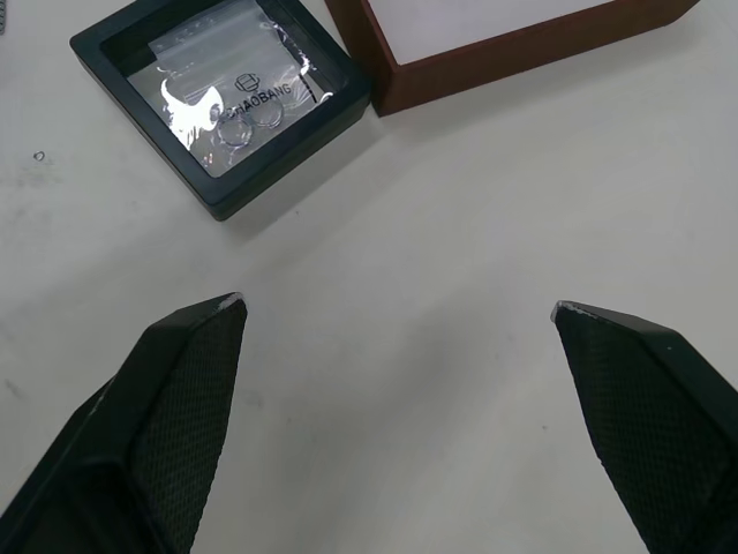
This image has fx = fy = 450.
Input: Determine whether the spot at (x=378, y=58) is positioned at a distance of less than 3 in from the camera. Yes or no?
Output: No
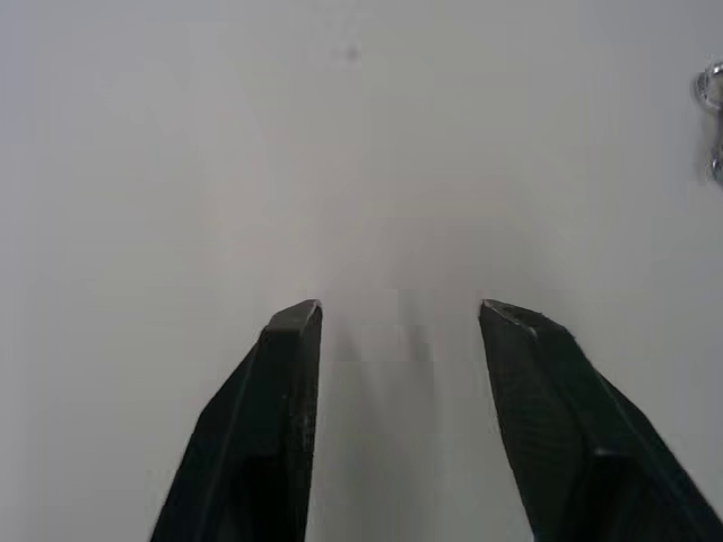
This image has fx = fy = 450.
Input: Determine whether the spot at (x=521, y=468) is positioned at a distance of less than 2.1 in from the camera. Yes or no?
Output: No
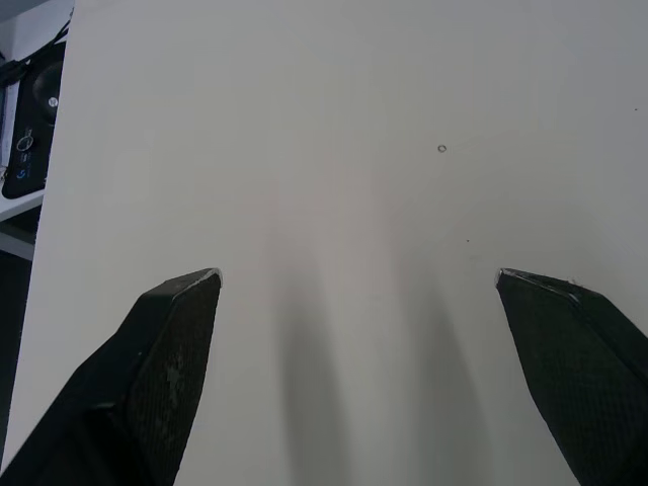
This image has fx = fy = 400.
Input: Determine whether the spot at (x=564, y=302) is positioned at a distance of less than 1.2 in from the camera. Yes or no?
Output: No
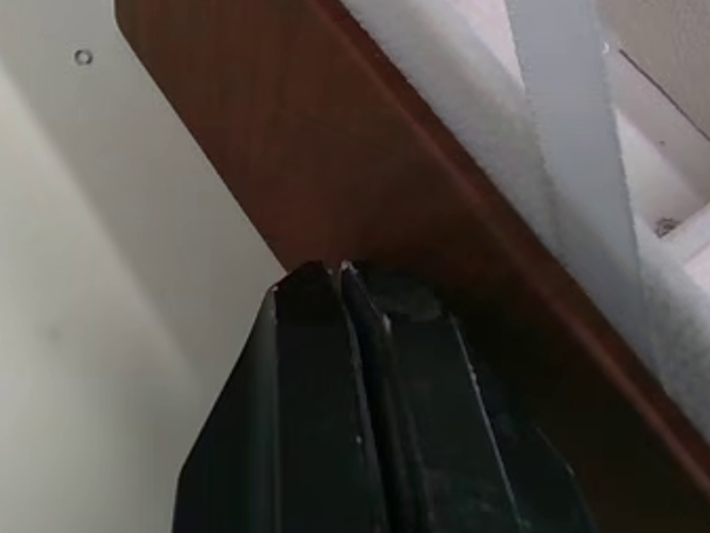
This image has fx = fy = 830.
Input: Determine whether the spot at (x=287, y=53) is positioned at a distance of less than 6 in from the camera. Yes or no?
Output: Yes
